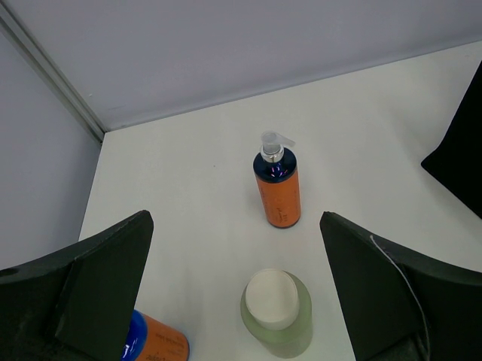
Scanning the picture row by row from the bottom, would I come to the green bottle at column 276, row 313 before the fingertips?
Yes.
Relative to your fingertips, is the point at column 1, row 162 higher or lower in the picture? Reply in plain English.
In the picture, the point at column 1, row 162 appears higher than the fingertips.
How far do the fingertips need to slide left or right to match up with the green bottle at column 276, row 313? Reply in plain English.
Measured sideways from the fingers, the position of the green bottle at column 276, row 313 is 3.1 centimeters to the right.
